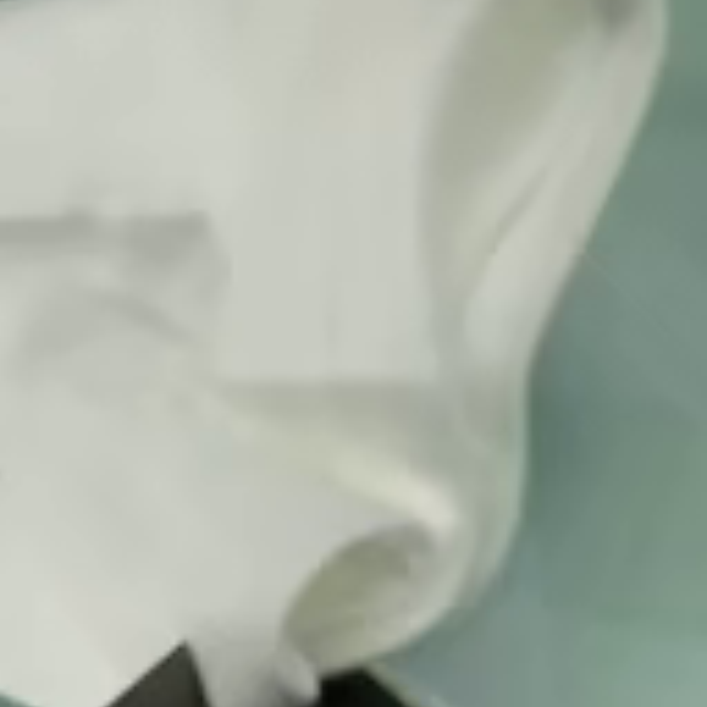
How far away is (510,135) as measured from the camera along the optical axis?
0.650 feet

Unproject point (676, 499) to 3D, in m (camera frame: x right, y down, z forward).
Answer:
(0.049, 0.022, 0.196)

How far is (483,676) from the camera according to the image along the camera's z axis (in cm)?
23.0

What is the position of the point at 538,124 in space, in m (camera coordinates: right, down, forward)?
(0.028, -0.034, 0.196)

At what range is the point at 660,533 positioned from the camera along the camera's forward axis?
0.655 feet

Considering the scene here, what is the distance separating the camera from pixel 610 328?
7.70 inches

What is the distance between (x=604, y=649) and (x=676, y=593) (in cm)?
1.8

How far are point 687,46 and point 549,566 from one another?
86 mm

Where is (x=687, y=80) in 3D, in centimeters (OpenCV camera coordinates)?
(4.4, -3.6, 17.6)

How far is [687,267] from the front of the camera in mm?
184

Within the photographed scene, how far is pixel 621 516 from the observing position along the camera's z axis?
0.20 meters

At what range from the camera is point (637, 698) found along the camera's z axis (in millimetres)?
210

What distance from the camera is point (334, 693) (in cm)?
16.1

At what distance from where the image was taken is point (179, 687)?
16.0cm

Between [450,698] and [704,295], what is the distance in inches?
3.74
